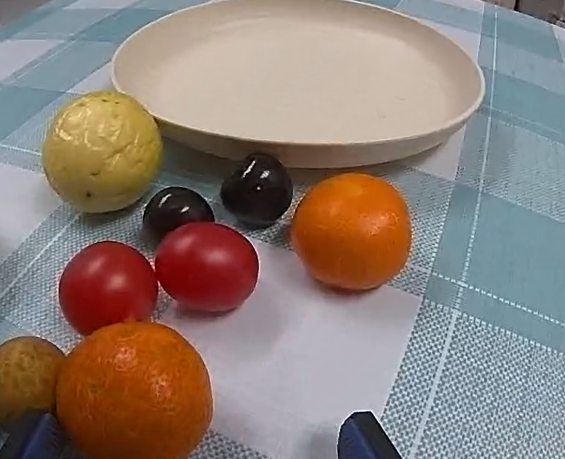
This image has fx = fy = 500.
Of the two, the surface at (52, 28) and the surface at (517, 367), which one is farther back? Tell me briefly.
Probably the surface at (52, 28).
Of the two, the surface at (37, 374) and the surface at (90, 228), which one is farther back? Tell me briefly.
Probably the surface at (90, 228).
Of the two, the surface at (304, 301) and the surface at (352, 38), which one is farther back? Tell me briefly.
Probably the surface at (352, 38).
Say the depth of the surface at (83, 165). Answer in centimetres. Answer in a sentence.
That's 16.3 cm.
